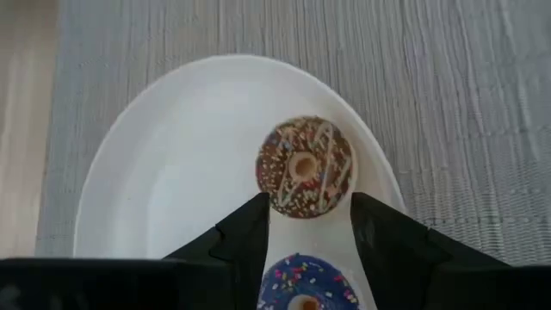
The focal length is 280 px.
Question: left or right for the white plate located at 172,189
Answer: left

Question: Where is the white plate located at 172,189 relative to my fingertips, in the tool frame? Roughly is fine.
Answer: left: 0.07 m, down: 0.02 m, forward: 0.06 m

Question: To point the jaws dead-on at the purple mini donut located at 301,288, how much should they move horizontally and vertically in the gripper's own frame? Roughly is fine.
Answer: left: 0.00 m, down: 0.03 m

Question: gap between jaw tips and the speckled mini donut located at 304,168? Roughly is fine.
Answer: 0.02 m

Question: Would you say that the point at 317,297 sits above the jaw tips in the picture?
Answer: no

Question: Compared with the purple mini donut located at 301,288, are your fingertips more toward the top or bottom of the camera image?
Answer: top

